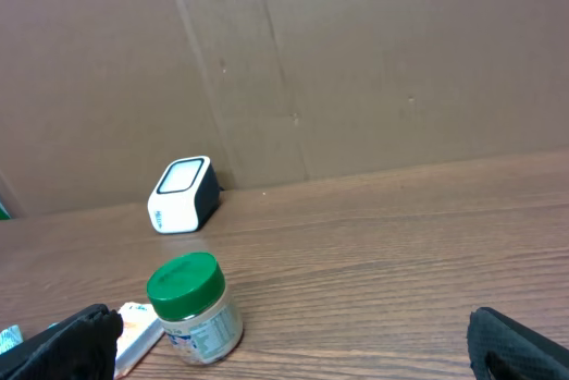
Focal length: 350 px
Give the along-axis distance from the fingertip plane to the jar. Roughly 6.2 in.
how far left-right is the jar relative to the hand Looks like 3.7 in to the left.
